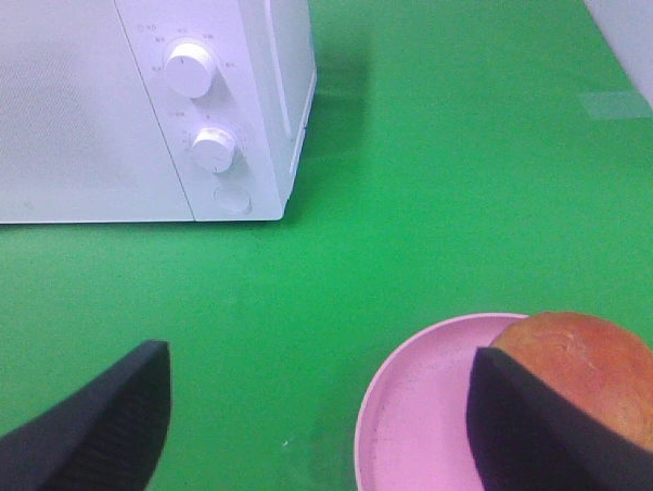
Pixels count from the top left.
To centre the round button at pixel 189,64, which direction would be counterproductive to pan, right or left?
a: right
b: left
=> a
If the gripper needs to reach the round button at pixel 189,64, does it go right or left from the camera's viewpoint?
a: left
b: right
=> a
